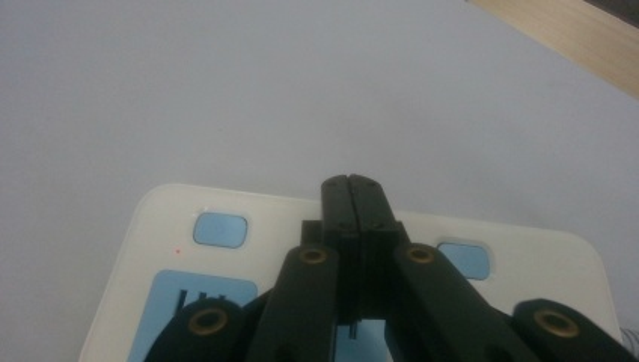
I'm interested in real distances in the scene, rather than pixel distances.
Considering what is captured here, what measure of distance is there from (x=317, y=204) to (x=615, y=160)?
16.2 cm

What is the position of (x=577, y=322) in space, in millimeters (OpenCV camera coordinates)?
(43, 23, 54)

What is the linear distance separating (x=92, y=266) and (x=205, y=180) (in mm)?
58

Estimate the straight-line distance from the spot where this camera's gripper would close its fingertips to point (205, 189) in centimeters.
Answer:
5.1

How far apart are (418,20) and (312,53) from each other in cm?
7.3

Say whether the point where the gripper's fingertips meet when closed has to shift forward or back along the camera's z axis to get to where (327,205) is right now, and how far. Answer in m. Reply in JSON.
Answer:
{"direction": "back", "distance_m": 0.023}

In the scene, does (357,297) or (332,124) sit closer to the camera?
(357,297)

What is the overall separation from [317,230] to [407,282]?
0.103 feet

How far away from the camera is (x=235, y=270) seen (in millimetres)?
108

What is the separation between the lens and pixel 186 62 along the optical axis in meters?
0.18

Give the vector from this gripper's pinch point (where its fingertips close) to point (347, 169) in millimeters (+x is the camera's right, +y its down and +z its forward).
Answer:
(5, -12, 47)

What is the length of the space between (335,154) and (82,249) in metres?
0.12

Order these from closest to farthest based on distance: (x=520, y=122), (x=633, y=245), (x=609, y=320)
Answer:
(x=609, y=320) < (x=633, y=245) < (x=520, y=122)

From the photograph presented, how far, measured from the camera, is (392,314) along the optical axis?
2.93 inches

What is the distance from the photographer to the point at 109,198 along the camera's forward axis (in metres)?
0.15

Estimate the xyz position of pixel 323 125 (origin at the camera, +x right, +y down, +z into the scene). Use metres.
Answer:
(0.002, -0.028, 0.170)

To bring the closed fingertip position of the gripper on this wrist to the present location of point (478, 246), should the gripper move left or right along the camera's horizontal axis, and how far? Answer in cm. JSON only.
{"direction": "right", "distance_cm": 4.7}

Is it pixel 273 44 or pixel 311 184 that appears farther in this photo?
pixel 273 44

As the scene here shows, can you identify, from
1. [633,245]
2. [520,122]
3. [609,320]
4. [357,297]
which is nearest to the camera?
[357,297]

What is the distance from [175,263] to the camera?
10.8 cm

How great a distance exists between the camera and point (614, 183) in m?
0.16

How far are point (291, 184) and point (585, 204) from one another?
0.14 meters

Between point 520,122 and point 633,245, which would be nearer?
point 633,245

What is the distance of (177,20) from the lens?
0.20 metres

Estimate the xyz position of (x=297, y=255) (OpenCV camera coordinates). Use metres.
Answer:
(-0.005, 0.016, 0.072)

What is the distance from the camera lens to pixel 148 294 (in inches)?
4.09

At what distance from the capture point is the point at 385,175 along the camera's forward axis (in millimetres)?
159
